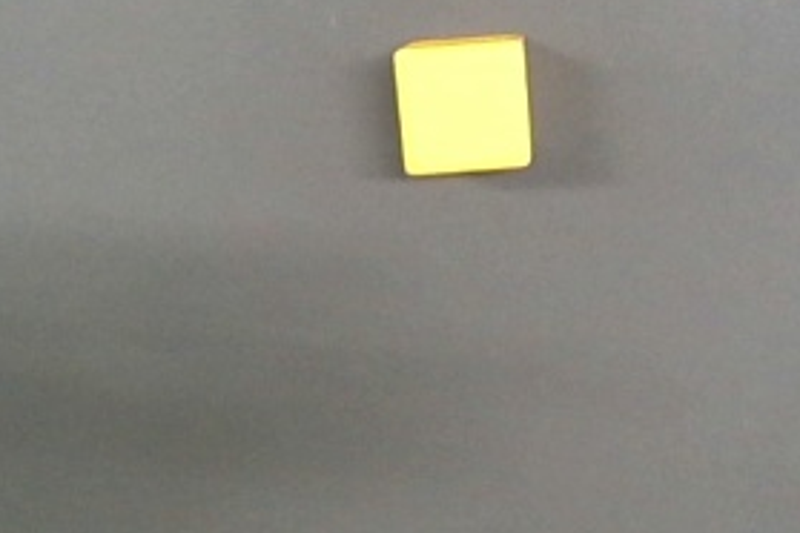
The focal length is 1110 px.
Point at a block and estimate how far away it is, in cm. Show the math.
Position in the image: (465, 107)
Edge pixels: (458, 38), (468, 169)
Size in the image = √((468 − 458)² + (169 − 38)²) = 131 px
Physical size ≈ 5.1 cm
Distance from the camera = focal length × physical size / size in the image = 1110 × 5.1 / 131 = 43.2 cm
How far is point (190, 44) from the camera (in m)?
0.486
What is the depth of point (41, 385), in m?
0.523
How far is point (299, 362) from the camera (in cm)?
51.6
